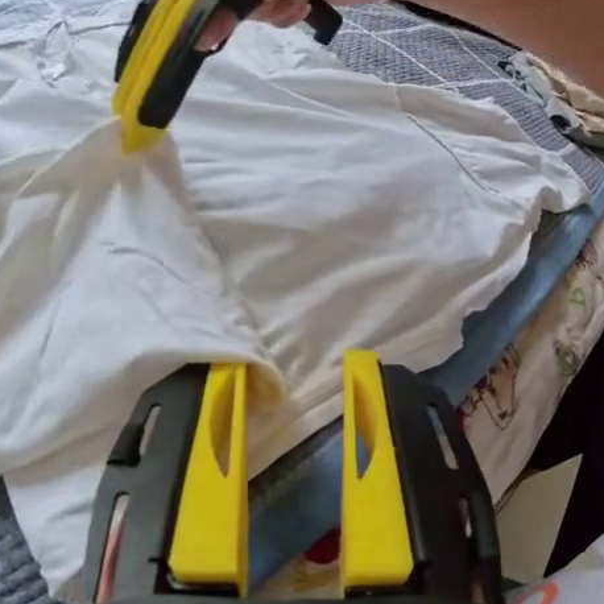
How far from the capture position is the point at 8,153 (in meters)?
0.256

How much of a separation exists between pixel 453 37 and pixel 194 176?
0.669 meters

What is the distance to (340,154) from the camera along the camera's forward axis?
32.2 cm

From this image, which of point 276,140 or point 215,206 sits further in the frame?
point 276,140

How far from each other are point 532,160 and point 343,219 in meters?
0.321

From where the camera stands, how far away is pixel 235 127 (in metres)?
0.323

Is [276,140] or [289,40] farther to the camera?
[289,40]

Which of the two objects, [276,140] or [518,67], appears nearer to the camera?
[276,140]

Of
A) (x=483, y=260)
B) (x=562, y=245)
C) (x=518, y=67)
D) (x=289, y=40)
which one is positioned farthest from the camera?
(x=518, y=67)

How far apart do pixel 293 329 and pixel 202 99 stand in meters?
0.267

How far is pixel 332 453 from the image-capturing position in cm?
19.3

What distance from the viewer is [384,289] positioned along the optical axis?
9.71 inches

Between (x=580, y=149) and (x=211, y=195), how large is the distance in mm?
614

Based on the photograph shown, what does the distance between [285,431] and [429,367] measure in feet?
0.348

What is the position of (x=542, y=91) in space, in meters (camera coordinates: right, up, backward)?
(0.432, 0.394, -0.536)

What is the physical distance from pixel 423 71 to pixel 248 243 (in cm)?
46.0

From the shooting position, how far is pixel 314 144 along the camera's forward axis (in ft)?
1.066

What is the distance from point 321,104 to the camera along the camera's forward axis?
1.211 ft

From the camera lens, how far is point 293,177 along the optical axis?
29.3cm

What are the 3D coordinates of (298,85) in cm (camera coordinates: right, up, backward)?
(-0.3, 24.4, -38.1)

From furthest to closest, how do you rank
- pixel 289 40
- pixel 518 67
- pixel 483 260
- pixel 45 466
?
pixel 518 67
pixel 289 40
pixel 483 260
pixel 45 466

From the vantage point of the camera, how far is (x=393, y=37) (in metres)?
0.550

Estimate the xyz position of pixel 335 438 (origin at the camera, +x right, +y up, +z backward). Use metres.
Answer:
(0.019, -0.076, -0.197)
